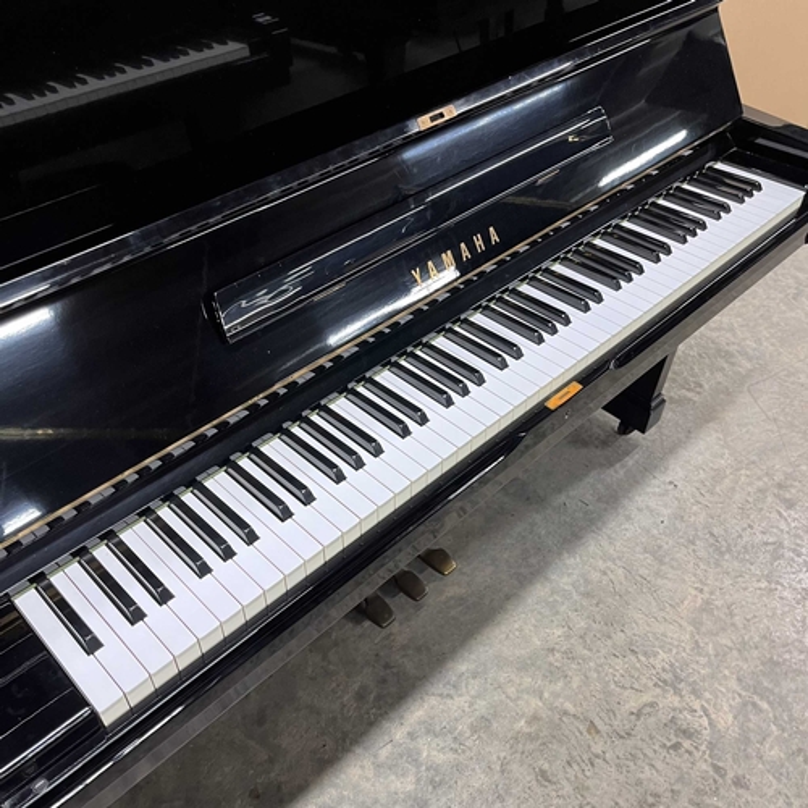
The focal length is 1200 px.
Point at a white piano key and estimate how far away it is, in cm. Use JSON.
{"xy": [73, 658], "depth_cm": 100.7}
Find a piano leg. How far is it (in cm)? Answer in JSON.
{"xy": [642, 399], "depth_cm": 185.1}
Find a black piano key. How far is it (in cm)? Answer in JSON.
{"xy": [68, 616], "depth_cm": 102.9}
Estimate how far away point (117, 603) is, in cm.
104.0
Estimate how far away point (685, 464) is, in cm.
187.8
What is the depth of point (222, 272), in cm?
115.5
